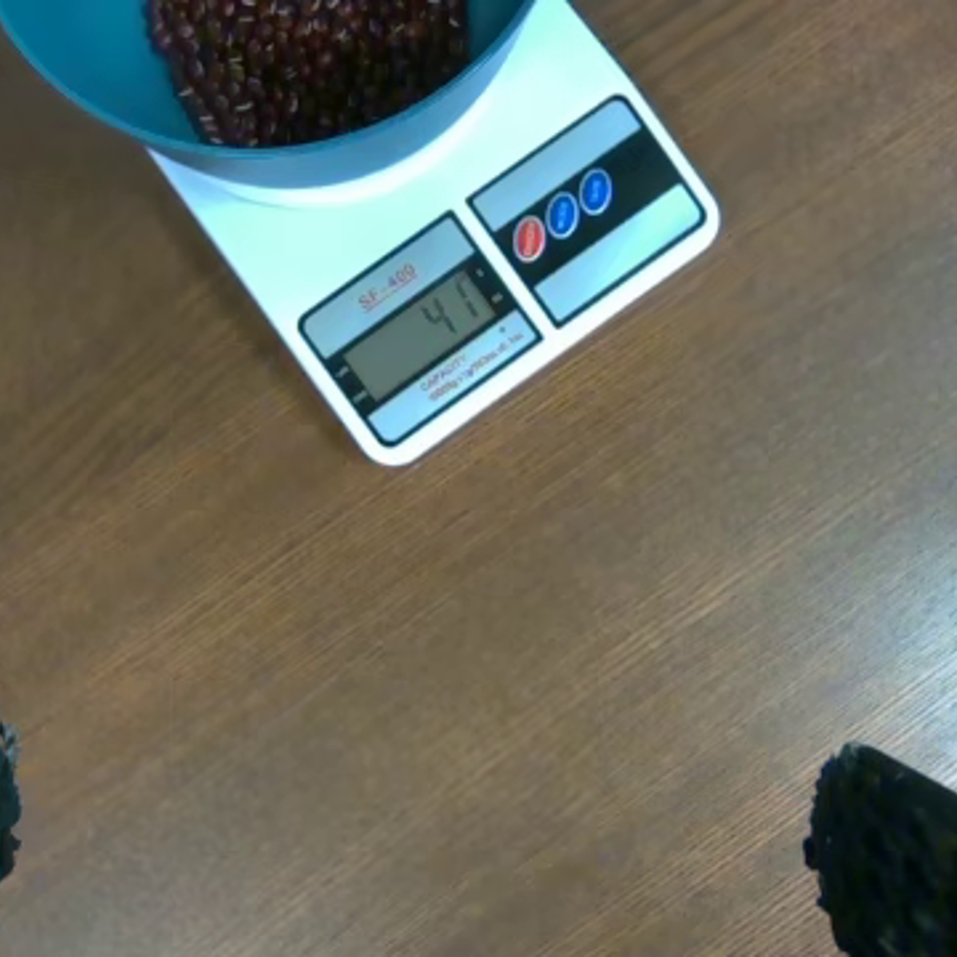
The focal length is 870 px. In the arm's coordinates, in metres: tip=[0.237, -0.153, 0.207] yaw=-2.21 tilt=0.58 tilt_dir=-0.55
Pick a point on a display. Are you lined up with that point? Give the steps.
Display: at (447, 315)
Going straight down, the gripper lands at: (458, 645)
Gap right in the image ≈ -0.004 m
Gap up in the image ≈ 0.116 m
Image right, in the arm's axes = (cos(yaw), sin(yaw)) = (cos(-2.21), sin(-2.21)) = (-0.597, -0.803)
Image up, in the arm's axes = (-sin(yaw), cos(yaw)) = (0.803, -0.597)
Move = gap right * image right + gap up * image up = -0.004 * (-0.597, -0.803) + 0.116 * (0.803, -0.597) = (0.096, -0.066) m
New position = tip + move = (0.237, -0.153) + (0.096, -0.066) = (0.333, -0.219) m
Length of the move = sqrt(0.096^2 + (-0.066)^2) = 0.116 m
Lined up (within 0.02 m)? 0.116 >= 0.02, so no
